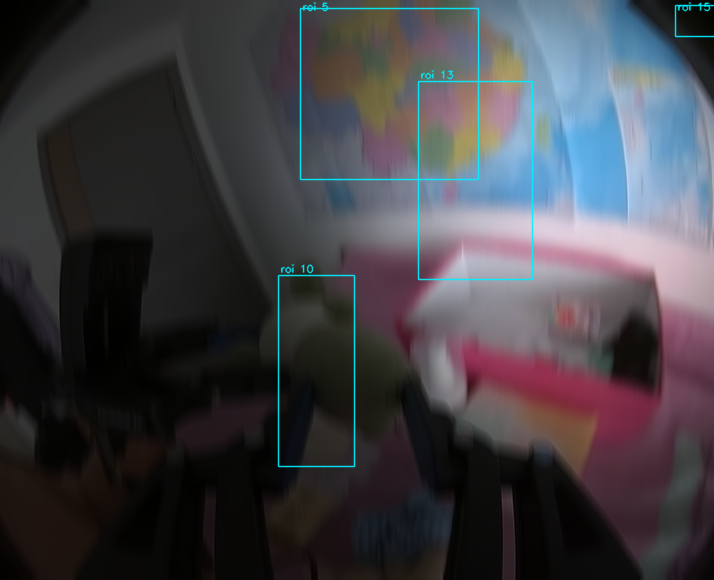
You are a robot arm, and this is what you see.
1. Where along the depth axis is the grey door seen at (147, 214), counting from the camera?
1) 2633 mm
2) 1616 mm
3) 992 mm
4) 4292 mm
3
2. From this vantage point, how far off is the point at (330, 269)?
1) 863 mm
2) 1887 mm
1
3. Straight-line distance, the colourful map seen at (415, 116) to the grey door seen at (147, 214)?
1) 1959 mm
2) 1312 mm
2
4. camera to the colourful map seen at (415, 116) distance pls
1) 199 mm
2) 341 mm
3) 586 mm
2
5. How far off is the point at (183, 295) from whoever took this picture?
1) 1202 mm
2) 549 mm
1
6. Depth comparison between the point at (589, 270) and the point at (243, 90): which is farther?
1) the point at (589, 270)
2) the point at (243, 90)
2
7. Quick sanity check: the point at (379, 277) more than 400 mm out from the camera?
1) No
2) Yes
2
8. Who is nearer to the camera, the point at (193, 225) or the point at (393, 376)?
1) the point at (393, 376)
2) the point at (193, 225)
1
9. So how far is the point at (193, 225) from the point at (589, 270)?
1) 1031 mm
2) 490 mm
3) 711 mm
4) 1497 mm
4
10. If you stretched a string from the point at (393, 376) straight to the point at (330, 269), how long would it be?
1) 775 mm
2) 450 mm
1
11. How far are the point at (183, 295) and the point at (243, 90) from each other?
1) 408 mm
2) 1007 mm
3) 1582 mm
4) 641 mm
2
